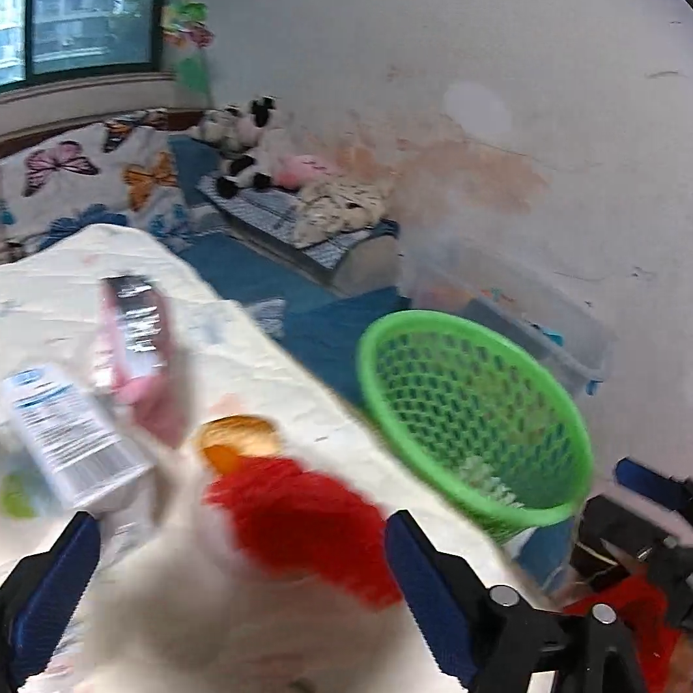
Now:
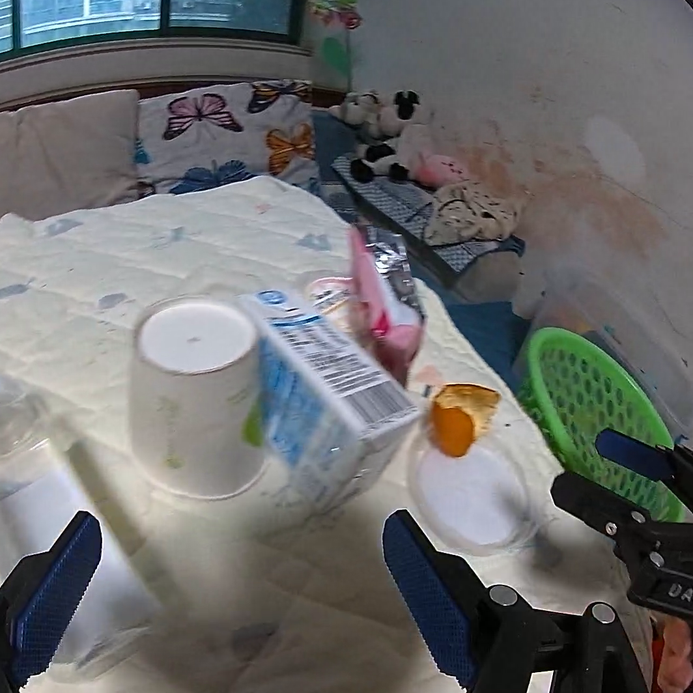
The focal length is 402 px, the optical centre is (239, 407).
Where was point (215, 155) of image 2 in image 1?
[76, 202]
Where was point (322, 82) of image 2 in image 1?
[184, 104]
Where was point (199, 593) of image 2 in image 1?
hidden
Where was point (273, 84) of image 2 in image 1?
[126, 119]
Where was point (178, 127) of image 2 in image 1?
[37, 182]
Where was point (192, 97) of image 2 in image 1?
[48, 148]
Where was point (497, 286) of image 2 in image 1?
[377, 273]
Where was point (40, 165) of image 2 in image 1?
out of view
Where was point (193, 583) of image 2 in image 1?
hidden
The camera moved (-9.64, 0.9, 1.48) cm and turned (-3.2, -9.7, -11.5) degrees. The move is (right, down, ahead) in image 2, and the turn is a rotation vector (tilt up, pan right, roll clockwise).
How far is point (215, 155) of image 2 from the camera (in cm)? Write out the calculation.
Match in image 1: (76, 202)
Lens distortion: too large to triangulate
Depth: about 93.0 cm
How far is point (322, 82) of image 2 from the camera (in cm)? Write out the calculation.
Match in image 1: (184, 104)
Lens distortion: too large to triangulate
Depth: about 138.0 cm
